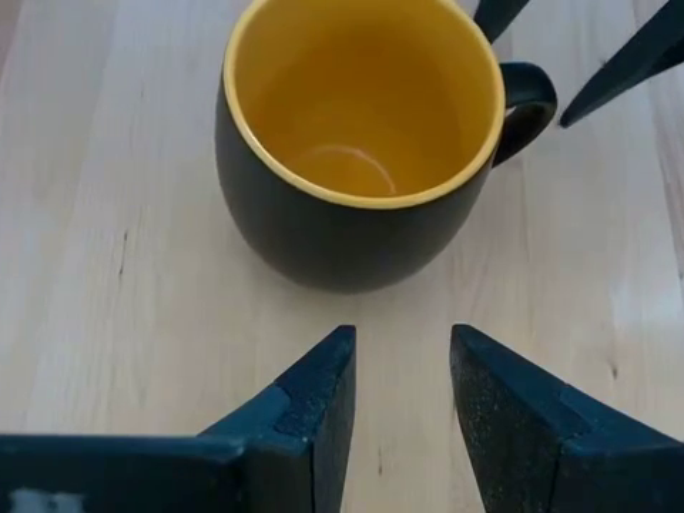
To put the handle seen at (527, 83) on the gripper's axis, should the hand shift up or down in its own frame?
Up.
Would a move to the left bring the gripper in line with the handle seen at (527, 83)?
No.
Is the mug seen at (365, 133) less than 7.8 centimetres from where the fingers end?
No.
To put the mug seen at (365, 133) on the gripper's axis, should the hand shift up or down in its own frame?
Up.
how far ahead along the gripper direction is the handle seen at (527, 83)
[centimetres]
8.1 centimetres.
